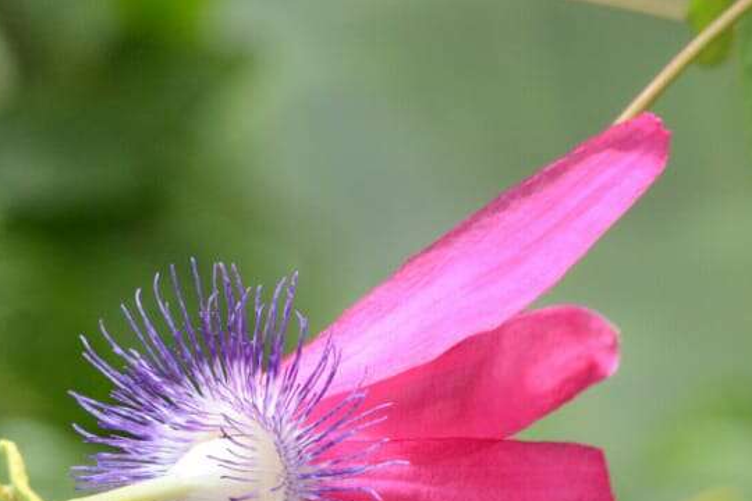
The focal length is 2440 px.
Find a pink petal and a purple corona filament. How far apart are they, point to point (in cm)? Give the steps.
Pink petal: pixel (493, 256), depth ~ 22.6 cm
Purple corona filament: pixel (224, 479), depth ~ 24.3 cm
Offset across the image ~ 3.4 cm
Depth offset = 24.3 - 22.6 = 1.7 cm
Straight-line distance = sqrt(offset across the image**2 + depth offset**2) = sqrt(3.4**2 + 1.7**2) = 3.8 cm
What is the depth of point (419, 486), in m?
0.234
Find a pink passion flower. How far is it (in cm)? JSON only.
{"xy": [387, 457], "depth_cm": 23.6}
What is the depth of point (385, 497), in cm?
23.5
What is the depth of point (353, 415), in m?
0.235
